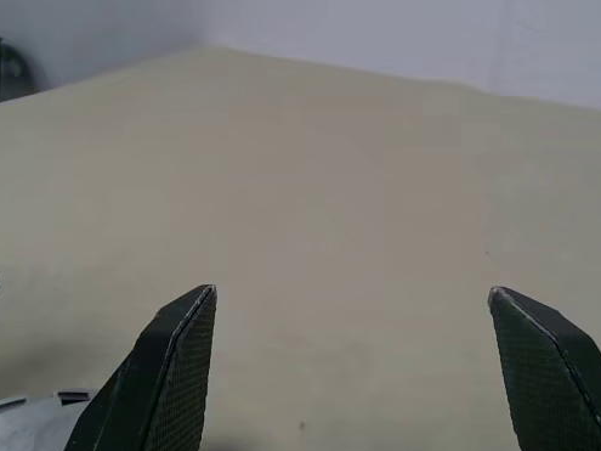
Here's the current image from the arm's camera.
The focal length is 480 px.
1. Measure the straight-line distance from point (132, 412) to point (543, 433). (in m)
0.065 m.
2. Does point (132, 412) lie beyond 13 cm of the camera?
No.
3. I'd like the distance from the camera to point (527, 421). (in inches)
3.4 in.
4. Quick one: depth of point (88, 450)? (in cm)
6.3 cm.
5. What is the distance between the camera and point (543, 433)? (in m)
0.079 m.
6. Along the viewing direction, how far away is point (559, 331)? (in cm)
8.0 cm.
